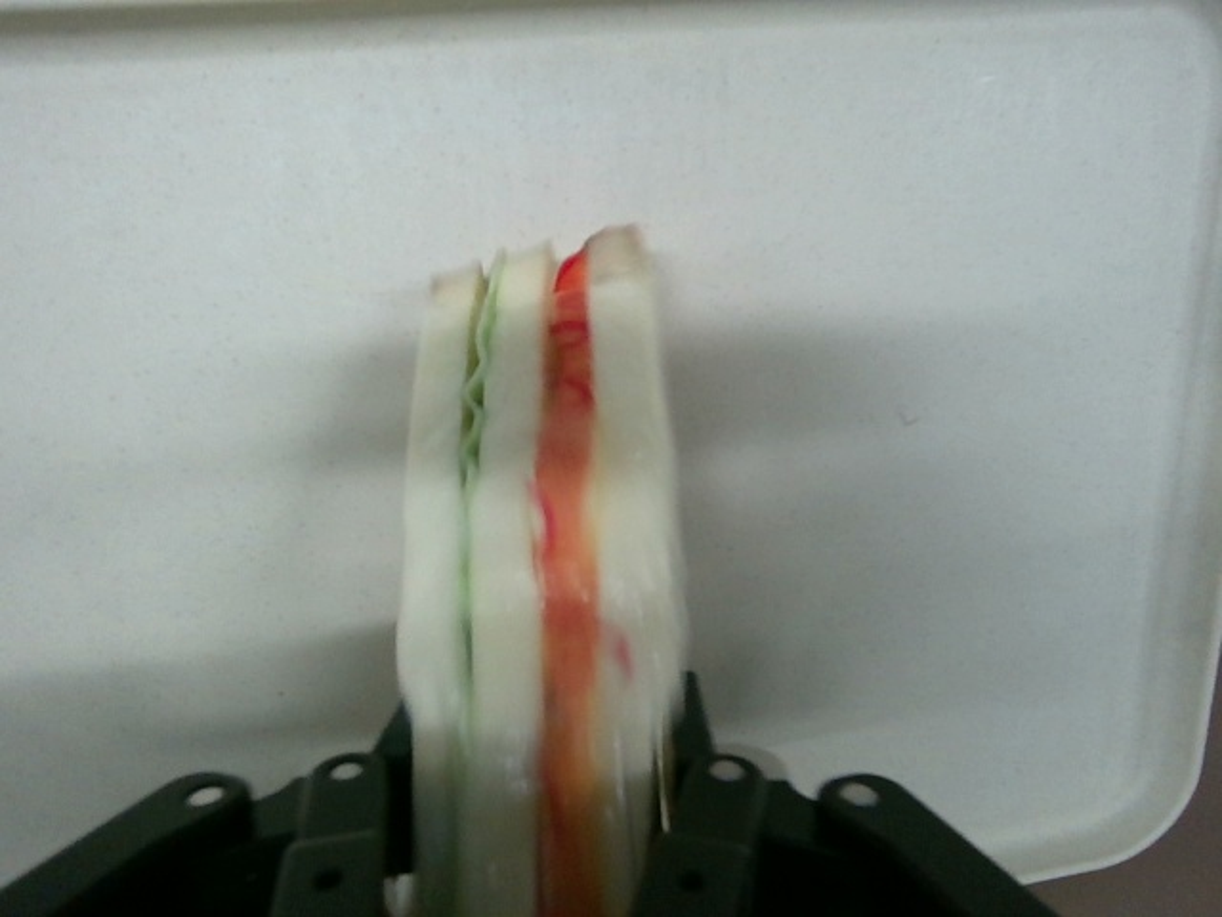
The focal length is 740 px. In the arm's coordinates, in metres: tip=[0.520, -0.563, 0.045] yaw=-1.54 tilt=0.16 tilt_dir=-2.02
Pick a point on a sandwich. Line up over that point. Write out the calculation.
Sandwich: at (541, 574)
Spot straight below the gripper: (561, 705)
Offset right in the picture ≈ -0.004 m
Offset up in the picture ≈ 0.042 m
Picture right, in the arm's axes = (cos(yaw), sin(yaw)) = (cos(-1.54), sin(-1.54)) = (0.031, -1.000)
Picture up, in the arm's axes = (-sin(yaw), cos(yaw)) = (1.000, 0.031)
Move = offset right × picture right + offset up × picture up = -0.004 × (0.031, -1.000) + 0.042 × (1.000, 0.031) = (0.042, 0.005) m
New position = tip + move = (0.520, -0.563) + (0.042, 0.005) = (0.562, -0.558) m
Length of the move = √(0.042² + 0.005²) = 0.042 m
Lined up to begin with (within 0.02 m)? 0.042 ≥ 0.02, so no
